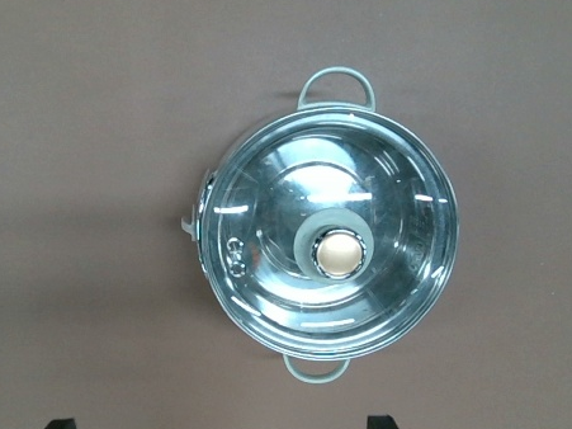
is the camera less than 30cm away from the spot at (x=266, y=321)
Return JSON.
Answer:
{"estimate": false}
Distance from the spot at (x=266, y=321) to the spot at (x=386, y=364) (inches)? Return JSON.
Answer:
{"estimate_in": 9.0}
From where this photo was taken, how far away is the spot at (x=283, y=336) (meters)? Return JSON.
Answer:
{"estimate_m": 0.475}
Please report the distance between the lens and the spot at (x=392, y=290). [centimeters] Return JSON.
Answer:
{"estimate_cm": 52.4}
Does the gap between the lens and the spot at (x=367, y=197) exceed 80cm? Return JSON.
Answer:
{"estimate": false}
